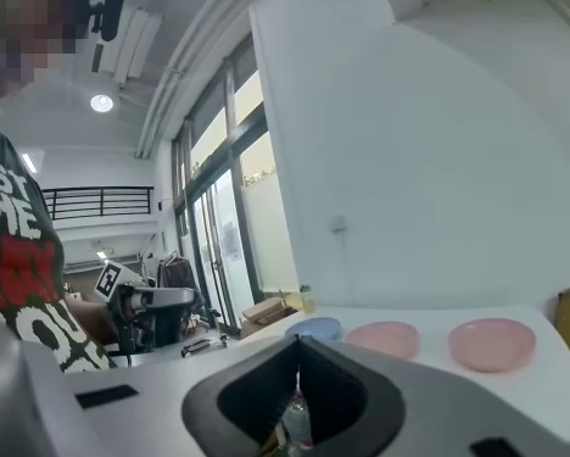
Input: in the picture how much farther away the spot at <337, 260> is than the spot at <394, 268>
Measure in inches.
Output: 8.7
Input: the spot at <210, 195> further than 40 in from cam
True or false?
Output: true
Input: Which is further off, the spot at <439, 330> or the spot at <267, 263>?
Output: spot at <267, 263>
